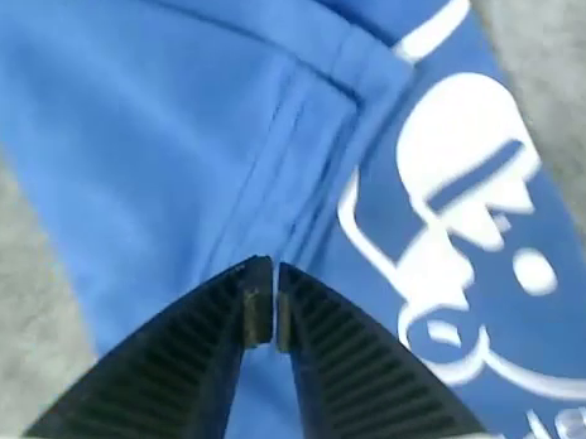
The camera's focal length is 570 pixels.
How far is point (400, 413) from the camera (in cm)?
8.6
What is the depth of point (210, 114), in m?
0.14
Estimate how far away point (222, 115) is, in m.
0.14
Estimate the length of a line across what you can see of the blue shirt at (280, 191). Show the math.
Physical size: about 14.1 cm
Opposite edges: (79, 296), (505, 75)
Size in the image = sqrt((505 - 79)^2 + (296 - 75)^2) = 480 px
